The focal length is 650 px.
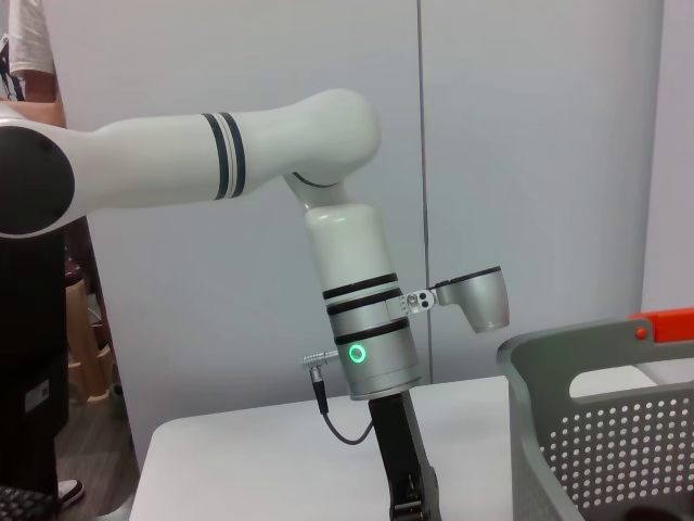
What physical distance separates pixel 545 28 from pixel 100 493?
1650mm

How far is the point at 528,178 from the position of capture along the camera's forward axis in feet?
2.511

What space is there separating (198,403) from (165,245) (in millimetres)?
210

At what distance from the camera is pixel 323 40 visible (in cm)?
69.9

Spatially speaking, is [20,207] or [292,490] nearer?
[20,207]

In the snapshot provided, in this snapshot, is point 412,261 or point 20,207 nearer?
point 20,207

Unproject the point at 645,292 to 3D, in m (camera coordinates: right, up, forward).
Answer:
(0.350, -0.033, 0.795)

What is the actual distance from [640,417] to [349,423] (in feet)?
1.035

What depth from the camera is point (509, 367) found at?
429 millimetres

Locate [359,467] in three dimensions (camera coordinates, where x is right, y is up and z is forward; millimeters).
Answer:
(6, -199, 650)

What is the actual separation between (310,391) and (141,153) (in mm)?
505

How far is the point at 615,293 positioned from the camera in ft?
2.691

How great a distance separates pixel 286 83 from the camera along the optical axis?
0.711m

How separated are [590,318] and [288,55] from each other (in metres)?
0.484

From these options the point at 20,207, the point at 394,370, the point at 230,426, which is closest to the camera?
the point at 20,207

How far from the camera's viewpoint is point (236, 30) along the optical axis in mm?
691

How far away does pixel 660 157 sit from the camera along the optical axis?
73.2 centimetres

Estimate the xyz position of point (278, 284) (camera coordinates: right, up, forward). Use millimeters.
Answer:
(-91, -24, 789)

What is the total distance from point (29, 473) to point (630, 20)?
0.954 metres

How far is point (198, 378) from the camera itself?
32.44 inches

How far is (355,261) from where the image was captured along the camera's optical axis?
463 mm

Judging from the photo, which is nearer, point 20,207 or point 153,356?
point 20,207

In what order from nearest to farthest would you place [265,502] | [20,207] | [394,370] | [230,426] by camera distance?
[20,207] < [394,370] < [265,502] < [230,426]
